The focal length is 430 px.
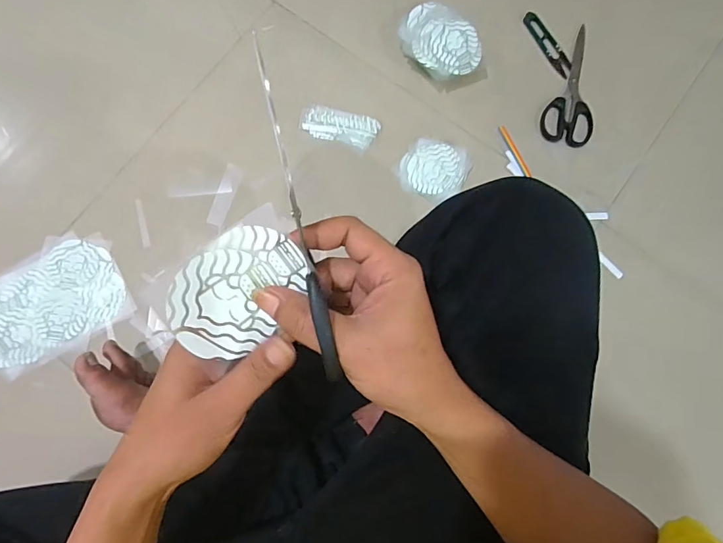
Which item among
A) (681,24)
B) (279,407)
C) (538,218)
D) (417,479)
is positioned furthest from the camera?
(681,24)

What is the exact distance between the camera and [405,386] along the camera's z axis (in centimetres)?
26.0

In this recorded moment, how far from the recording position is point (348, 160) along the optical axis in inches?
24.54

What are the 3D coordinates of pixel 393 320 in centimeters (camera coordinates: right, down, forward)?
(2.0, 3.0, 26.1)

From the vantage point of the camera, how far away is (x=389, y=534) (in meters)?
0.37

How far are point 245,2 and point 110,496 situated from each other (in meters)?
0.70

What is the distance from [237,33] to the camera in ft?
2.14

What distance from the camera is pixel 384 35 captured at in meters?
0.68

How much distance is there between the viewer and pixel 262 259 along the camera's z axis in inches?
10.68

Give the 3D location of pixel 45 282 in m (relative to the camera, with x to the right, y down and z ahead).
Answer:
(-0.432, 0.014, 0.586)

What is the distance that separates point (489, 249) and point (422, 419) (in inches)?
5.58

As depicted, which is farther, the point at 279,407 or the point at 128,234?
the point at 128,234

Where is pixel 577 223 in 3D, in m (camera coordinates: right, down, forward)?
(0.173, -0.038, 0.343)

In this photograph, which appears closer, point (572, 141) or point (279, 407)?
point (279, 407)

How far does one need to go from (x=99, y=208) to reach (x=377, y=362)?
0.54 metres

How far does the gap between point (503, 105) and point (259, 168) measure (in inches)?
14.83

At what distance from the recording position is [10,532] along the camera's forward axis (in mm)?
361

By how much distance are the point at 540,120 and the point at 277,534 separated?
0.62 meters

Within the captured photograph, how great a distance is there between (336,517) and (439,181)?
0.44 meters

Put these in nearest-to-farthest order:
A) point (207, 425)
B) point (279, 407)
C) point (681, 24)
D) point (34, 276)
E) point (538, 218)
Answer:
point (207, 425), point (538, 218), point (279, 407), point (34, 276), point (681, 24)

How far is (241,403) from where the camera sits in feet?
0.84

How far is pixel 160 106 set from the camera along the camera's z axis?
0.62 meters

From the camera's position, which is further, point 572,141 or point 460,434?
point 572,141
